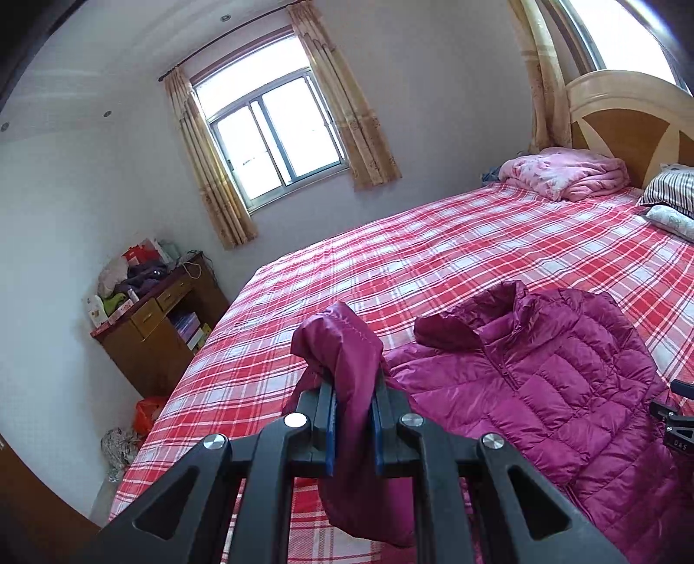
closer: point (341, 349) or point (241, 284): point (341, 349)
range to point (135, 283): 1.52 meters
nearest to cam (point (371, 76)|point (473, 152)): point (371, 76)
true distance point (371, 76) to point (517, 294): 2.19 meters
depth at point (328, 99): 1.64 meters
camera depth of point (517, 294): 0.36 meters
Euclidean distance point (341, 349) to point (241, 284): 2.56 meters
